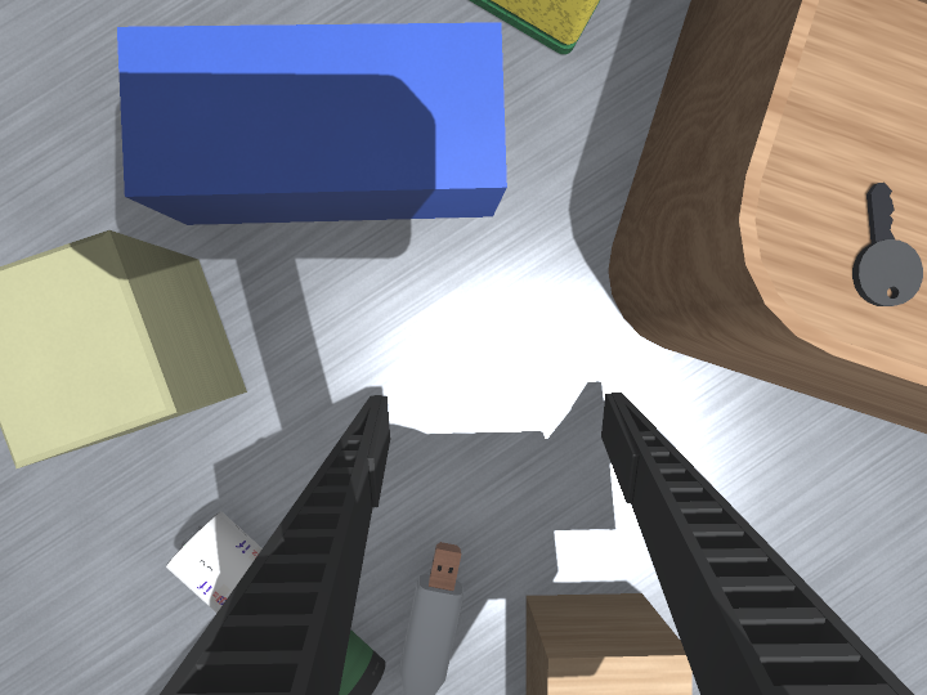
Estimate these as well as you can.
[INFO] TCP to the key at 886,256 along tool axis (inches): 1.1
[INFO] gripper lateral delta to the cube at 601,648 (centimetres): right 2.7
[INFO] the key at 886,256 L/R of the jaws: right
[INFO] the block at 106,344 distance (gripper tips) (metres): 0.106
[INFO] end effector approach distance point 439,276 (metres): 0.026
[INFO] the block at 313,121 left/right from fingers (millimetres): left 49
